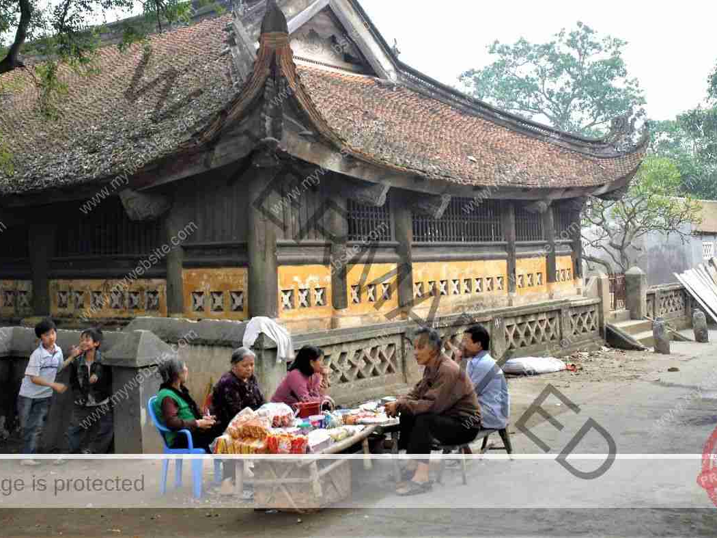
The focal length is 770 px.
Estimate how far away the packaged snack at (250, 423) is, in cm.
591.0
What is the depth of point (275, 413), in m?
6.24
